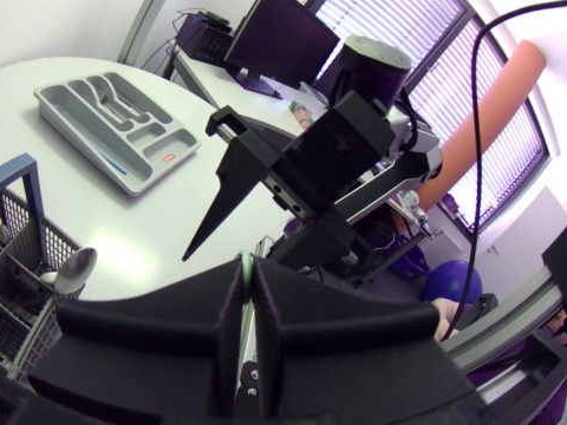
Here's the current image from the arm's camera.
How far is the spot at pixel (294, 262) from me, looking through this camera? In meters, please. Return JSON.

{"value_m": 0.182}

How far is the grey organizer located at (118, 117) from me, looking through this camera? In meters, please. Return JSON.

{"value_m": 0.544}

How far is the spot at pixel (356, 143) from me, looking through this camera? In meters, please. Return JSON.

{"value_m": 0.151}

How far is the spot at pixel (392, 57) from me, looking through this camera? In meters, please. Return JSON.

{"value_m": 0.171}

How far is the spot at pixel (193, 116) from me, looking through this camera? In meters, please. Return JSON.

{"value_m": 0.773}

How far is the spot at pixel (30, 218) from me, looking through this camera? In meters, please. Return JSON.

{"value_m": 0.196}

